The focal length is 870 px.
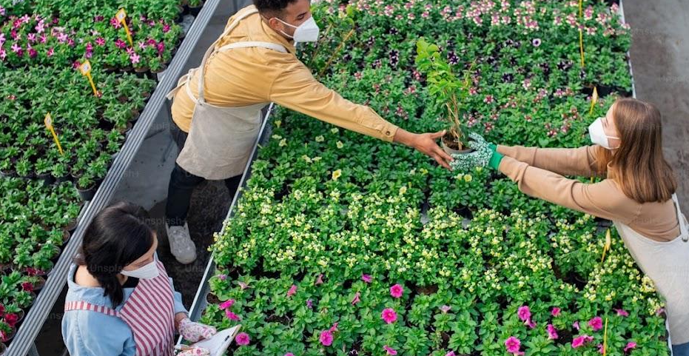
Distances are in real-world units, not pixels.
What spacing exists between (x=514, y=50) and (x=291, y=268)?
6.55ft

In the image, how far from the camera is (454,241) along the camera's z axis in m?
3.72

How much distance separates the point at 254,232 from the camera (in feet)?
12.4

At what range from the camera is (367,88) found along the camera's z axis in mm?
4514

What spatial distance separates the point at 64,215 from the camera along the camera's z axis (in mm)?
4143

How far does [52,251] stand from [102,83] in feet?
4.13

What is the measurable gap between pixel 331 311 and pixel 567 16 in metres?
2.57

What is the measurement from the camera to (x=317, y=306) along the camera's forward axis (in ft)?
11.5

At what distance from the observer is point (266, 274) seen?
3.72 meters

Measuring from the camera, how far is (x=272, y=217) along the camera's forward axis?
3853mm

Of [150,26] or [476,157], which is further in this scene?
[150,26]

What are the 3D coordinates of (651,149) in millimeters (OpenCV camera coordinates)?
(1143, -107, 3220)

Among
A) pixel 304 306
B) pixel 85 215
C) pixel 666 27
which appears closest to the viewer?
pixel 304 306

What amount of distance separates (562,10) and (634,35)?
1.97 metres

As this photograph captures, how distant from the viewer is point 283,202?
394 cm

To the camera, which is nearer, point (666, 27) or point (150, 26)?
point (150, 26)

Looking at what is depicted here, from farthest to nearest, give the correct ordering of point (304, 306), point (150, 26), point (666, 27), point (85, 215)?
point (666, 27) > point (150, 26) > point (85, 215) > point (304, 306)

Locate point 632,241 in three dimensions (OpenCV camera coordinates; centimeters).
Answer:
(115, 25, 345)

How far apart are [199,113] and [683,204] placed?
3.16m

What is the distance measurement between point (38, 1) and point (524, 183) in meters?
3.48

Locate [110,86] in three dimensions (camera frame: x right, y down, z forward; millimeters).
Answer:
(-1293, -503, 4816)

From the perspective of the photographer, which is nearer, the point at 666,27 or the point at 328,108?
the point at 328,108

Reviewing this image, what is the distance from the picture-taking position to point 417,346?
333 centimetres
